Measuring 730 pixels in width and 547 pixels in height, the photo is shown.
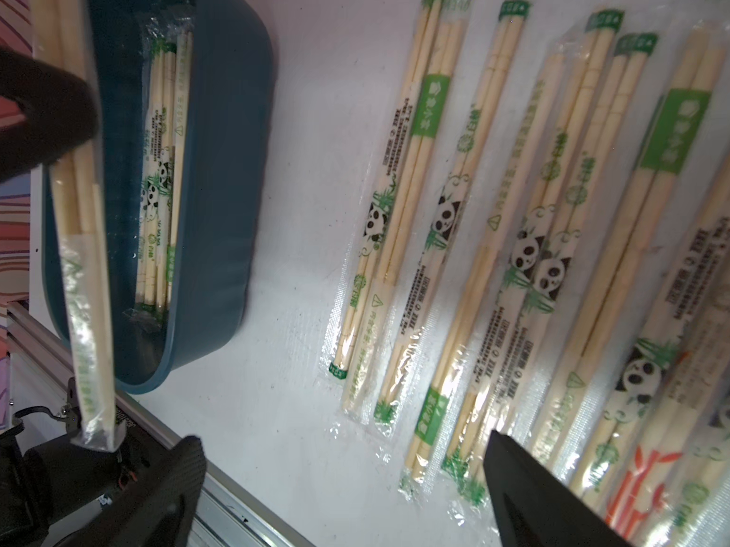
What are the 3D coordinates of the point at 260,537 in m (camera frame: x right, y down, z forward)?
(-0.079, 0.185, 0.237)

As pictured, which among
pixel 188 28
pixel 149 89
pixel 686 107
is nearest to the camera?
pixel 686 107

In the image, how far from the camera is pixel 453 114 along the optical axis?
0.16 meters

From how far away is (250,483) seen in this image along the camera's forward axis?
23.9 centimetres

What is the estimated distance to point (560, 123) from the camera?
13.9cm

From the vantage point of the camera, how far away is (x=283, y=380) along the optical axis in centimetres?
21.8

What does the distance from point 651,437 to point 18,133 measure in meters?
0.24

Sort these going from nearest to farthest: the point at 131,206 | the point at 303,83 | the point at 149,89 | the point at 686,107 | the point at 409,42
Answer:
1. the point at 686,107
2. the point at 409,42
3. the point at 303,83
4. the point at 149,89
5. the point at 131,206

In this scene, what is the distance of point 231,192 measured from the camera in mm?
186

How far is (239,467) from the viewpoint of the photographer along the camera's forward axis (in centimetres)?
24.2

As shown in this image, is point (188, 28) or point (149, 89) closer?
point (188, 28)

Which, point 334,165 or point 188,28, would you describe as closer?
point 334,165

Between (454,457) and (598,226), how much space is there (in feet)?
0.40

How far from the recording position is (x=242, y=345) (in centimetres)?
23.3

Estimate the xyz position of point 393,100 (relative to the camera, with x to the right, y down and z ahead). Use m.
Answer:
(0.015, -0.087, 0.172)

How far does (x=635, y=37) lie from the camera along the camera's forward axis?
12.7 cm

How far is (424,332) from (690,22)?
6.04 inches

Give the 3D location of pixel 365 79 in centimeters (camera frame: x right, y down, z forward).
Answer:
(0.0, -10.2, 17.8)

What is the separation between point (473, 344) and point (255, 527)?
0.22 meters

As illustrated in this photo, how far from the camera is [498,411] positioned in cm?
15.5

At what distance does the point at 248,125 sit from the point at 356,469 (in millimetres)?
205

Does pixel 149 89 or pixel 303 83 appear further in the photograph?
pixel 149 89

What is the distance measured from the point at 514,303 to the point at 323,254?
0.11 m
